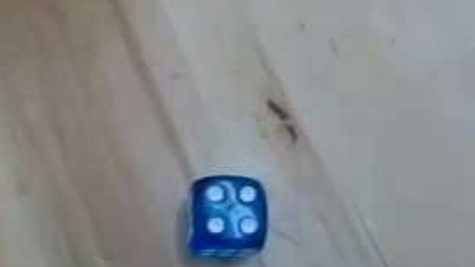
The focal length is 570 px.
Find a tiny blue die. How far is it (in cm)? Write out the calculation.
Location: (227, 219)
Endpoints: (227, 175), (227, 260)
Apparent span = 260 − 175 = 85 px
Actual span ≈ 1.6 cm
Distance from the camera = focal length × actual span ÷ apparent span = 570 × 1.6 ÷ 85 = 10.7 cm
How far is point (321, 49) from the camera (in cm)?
12.7
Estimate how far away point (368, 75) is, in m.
0.127
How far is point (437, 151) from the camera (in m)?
0.123
